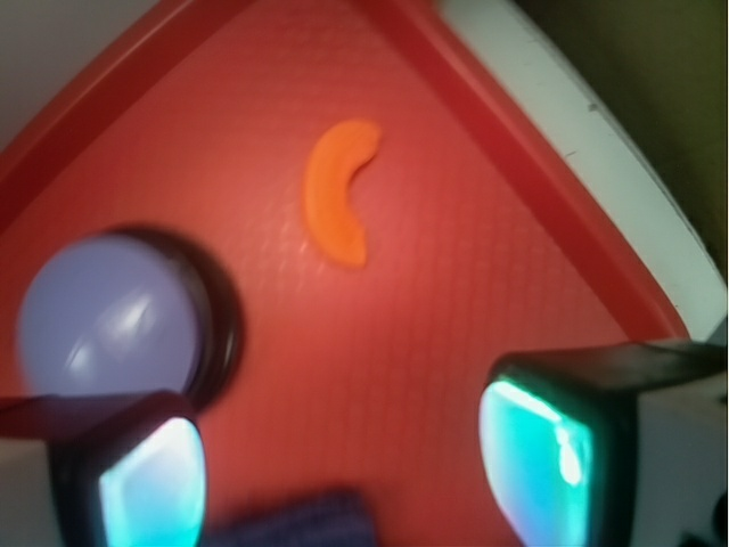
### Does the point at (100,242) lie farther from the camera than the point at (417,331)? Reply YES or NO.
NO

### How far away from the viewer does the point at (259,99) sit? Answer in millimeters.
roughly 163 mm

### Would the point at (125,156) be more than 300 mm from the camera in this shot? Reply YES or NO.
NO

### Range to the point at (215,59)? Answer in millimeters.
roughly 163 mm

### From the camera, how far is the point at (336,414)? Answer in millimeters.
roughly 162 mm

